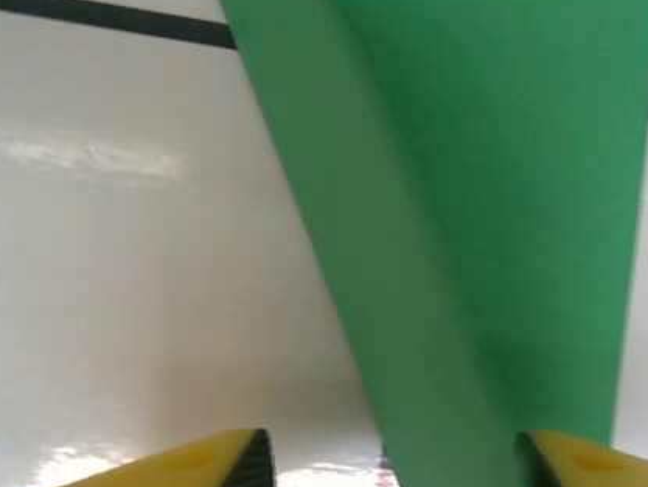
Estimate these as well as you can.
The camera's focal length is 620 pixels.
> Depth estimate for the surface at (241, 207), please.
Close to 10.7 cm.
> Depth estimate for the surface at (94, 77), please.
Close to 10.2 cm.
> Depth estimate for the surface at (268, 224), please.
Close to 10.7 cm.
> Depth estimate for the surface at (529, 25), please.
Close to 9.9 cm.
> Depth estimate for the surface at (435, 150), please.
Close to 10.0 cm.
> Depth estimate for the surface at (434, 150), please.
Close to 10.0 cm.
